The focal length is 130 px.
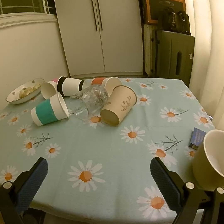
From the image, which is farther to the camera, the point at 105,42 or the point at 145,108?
the point at 105,42

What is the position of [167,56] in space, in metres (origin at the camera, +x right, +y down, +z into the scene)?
(0.504, -0.492, 0.980)

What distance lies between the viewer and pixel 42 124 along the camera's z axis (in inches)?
11.94

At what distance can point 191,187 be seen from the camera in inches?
2.34

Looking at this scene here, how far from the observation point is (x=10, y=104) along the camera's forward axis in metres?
0.456

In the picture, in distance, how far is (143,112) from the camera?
0.334m

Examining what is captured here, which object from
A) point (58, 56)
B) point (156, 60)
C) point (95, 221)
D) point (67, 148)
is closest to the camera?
point (95, 221)

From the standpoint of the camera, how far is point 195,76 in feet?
3.221

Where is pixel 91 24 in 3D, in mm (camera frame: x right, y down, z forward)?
(-207, -1072, 1263)

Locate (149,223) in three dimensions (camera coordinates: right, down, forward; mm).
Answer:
(63, 162, 130)

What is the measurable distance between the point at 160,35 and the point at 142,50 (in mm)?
544

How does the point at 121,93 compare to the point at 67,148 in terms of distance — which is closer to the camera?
the point at 67,148

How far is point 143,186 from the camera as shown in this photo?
0.180 metres

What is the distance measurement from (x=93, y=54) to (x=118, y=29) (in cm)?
47.7

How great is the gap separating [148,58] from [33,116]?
138.1cm

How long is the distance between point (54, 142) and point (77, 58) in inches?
60.88

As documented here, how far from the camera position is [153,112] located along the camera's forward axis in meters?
0.332

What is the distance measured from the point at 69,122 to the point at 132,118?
0.535 feet

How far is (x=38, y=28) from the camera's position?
91.8cm

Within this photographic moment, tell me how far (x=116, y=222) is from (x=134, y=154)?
13.0cm

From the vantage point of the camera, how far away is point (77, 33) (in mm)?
1338

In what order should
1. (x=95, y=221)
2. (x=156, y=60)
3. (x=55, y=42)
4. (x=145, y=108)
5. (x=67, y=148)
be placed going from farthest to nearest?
(x=55, y=42) → (x=156, y=60) → (x=145, y=108) → (x=67, y=148) → (x=95, y=221)

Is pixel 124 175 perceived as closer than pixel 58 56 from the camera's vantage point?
Yes
